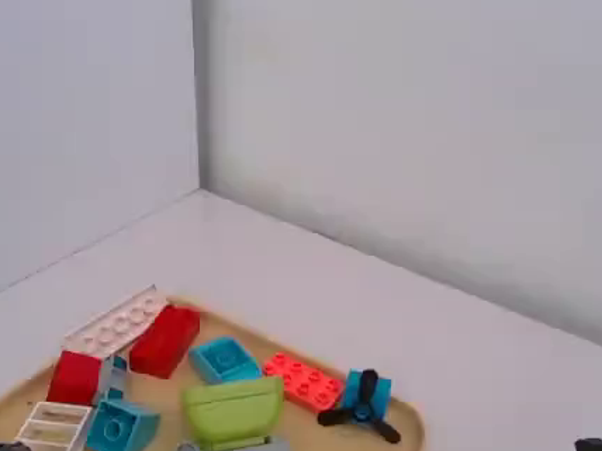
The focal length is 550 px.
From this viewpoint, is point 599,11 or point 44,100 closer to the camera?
point 599,11

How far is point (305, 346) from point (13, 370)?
0.232 m

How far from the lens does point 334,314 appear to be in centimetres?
50.4

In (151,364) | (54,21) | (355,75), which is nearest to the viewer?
(151,364)

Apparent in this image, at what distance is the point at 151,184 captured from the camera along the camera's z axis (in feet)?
2.050

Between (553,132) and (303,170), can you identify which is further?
(303,170)

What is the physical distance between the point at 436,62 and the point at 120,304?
1.164ft

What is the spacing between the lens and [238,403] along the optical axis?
32.5 centimetres

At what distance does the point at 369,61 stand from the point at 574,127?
19.9 centimetres

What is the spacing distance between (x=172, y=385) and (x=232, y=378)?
50 millimetres

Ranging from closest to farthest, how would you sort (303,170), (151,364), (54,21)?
(151,364) → (54,21) → (303,170)

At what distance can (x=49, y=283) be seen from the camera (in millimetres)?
514

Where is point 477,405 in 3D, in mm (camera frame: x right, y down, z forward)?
(137, 140, 415)

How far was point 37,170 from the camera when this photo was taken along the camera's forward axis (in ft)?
1.623

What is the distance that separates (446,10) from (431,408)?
1.117 ft

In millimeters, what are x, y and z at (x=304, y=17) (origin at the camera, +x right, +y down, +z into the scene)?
(3, -209, 573)

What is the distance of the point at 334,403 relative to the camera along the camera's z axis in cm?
39.4

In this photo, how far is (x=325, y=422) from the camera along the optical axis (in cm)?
38.1

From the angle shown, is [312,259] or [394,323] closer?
[394,323]

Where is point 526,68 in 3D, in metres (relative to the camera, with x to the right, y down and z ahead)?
(0.192, -0.134, 0.478)

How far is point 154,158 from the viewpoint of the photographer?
0.617 metres

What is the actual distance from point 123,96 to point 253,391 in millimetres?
353

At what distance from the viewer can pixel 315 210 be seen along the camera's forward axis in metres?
0.647
